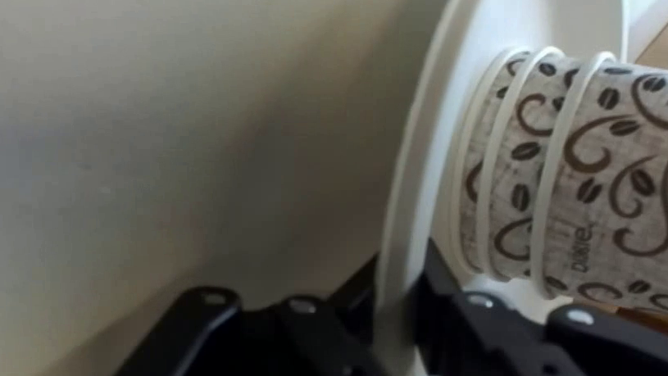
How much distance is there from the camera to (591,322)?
122mm

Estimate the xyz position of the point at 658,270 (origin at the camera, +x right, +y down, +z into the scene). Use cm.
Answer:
(8.6, 2.2, 16.6)

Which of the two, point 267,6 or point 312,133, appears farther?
point 312,133

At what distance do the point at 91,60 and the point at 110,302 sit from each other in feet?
0.168

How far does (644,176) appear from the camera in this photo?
16.5cm

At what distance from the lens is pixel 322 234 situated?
0.592 feet

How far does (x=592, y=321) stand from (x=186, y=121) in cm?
9.1

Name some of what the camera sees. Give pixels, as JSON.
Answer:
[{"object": "white plate", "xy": [565, 2]}]

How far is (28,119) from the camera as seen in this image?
9.5 cm

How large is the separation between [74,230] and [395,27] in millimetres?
106

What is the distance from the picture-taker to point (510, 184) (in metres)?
0.181

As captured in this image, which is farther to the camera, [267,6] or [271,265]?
[271,265]

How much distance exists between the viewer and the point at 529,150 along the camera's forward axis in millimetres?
179

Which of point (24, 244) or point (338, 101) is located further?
point (338, 101)

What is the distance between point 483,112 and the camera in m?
0.187

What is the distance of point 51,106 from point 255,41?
0.048 metres

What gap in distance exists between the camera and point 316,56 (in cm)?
14.9

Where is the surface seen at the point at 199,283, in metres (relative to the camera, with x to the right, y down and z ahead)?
(-0.033, 0.023, 0.144)
